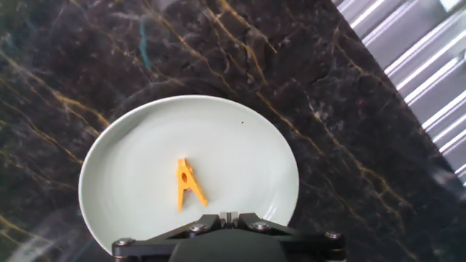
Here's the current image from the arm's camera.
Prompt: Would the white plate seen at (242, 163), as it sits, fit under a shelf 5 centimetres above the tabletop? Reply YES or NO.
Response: YES

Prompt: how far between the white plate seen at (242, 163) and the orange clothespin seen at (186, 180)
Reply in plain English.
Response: ~5.6 centimetres

